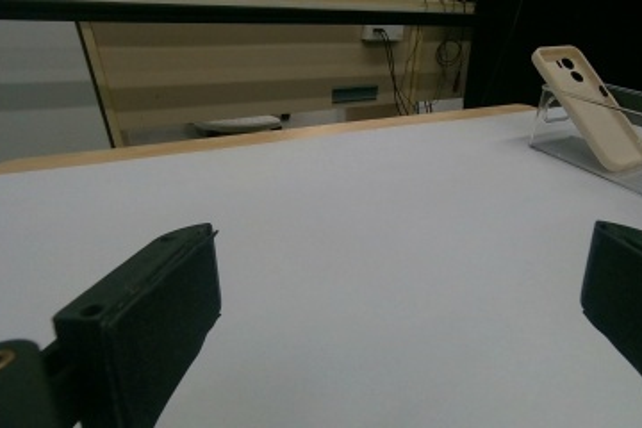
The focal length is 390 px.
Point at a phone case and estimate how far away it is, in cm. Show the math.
Pixel: (617, 145)
Endpoints: (549, 47), (632, 167)
Size in pixels = sqrt((632 - 549)^2 + (167 - 47)^2) = 146 px
Actual size: about 17.2 cm
Depth = focal length * actual size / size in pixels = 390 * 17.2 / 146 = 45.9 cm
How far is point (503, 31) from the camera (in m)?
1.361
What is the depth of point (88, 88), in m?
1.164
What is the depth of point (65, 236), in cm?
26.6
